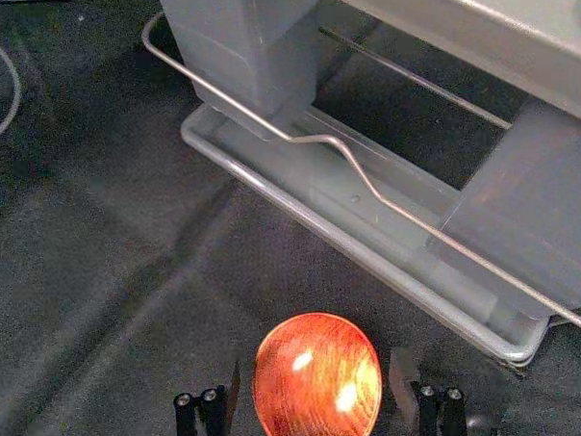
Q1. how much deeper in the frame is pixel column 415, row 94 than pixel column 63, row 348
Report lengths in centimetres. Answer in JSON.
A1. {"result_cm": 7.0}

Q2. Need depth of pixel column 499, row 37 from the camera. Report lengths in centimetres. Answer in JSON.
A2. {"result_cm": 7.3}

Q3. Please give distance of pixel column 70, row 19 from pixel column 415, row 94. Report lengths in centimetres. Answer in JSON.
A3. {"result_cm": 28.4}

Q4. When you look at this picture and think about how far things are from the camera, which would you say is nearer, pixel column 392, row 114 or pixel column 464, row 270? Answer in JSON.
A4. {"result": "pixel column 464, row 270"}

